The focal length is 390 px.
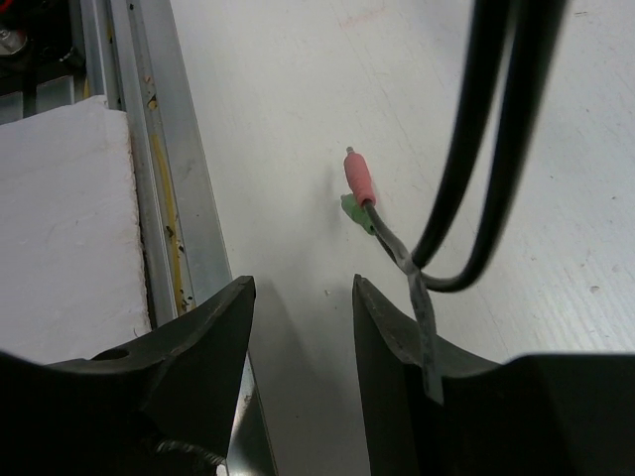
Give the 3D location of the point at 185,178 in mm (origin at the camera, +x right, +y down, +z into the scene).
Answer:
(-64, -31, 188)

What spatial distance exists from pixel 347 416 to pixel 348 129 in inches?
4.97

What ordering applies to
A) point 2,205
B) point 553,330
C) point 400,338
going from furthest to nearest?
point 2,205 > point 553,330 > point 400,338

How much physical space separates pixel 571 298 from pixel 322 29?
180 mm

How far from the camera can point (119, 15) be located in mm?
244

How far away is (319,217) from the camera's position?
0.171 m

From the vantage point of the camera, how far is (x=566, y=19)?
19.6 cm

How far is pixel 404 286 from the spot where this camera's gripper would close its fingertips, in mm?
42

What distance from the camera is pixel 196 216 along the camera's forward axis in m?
0.179

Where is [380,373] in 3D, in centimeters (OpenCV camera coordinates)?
(1.5, 3.1, 9.3)

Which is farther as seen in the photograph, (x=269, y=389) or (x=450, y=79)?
(x=450, y=79)

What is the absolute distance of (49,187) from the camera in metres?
0.193

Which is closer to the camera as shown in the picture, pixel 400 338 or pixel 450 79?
pixel 400 338

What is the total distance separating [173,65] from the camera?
0.217 m

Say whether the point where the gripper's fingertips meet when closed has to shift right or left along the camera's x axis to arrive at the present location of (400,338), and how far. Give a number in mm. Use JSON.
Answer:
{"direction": "right", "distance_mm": 25}

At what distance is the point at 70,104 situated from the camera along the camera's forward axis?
0.212m

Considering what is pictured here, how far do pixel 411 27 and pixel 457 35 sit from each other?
25mm

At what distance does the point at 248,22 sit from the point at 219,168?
0.097m

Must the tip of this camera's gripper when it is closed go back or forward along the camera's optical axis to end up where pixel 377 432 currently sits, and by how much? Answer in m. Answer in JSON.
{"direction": "back", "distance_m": 0.054}

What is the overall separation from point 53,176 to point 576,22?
0.909ft

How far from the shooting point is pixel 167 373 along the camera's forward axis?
0.213 feet

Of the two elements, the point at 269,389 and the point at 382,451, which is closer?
the point at 382,451

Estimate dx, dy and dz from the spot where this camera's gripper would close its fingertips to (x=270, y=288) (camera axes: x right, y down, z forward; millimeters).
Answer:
(-13, 2, 13)

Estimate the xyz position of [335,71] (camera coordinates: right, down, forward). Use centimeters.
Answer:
(0.9, -8.9, 20.0)

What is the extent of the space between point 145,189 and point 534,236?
178 mm

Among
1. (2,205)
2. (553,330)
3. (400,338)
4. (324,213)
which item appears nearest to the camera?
(400,338)

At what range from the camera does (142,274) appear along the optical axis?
171 mm
